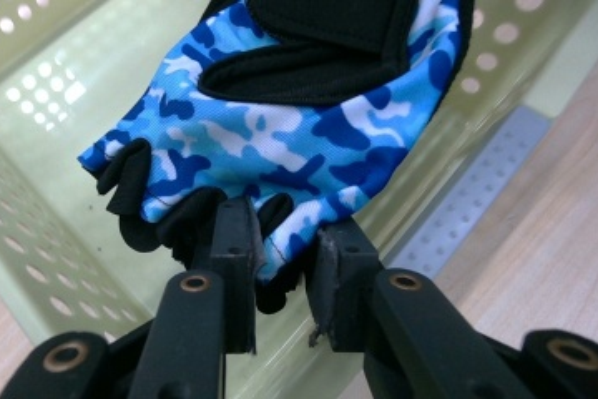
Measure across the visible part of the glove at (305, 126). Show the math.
Actual span ≈ 6.3 cm
Endpoints: (192, 29), (379, 190)
Span in pixels = √((379 - 192)² + (190 - 29)²) = 247 px
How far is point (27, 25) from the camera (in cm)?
24.3
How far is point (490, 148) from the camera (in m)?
0.103
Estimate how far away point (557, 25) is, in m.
0.136
